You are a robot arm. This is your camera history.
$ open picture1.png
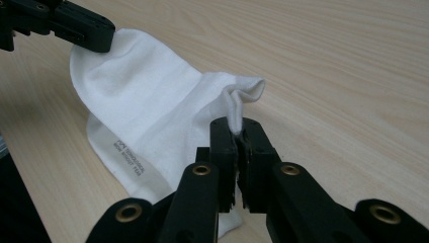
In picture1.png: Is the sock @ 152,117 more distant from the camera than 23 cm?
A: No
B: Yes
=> A
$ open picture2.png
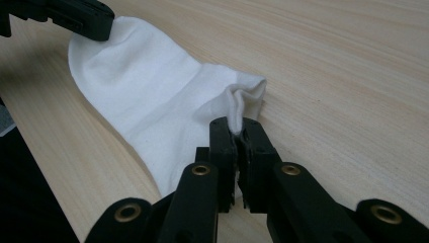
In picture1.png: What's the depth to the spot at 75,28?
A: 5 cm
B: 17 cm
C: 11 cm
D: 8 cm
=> B
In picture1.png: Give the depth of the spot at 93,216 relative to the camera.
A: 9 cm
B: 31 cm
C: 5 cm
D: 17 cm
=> D
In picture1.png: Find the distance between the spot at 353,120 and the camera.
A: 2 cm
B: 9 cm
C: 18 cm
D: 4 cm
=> C
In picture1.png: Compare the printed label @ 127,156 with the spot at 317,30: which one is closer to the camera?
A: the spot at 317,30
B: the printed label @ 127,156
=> B
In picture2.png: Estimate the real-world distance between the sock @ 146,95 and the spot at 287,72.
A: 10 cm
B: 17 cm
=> A
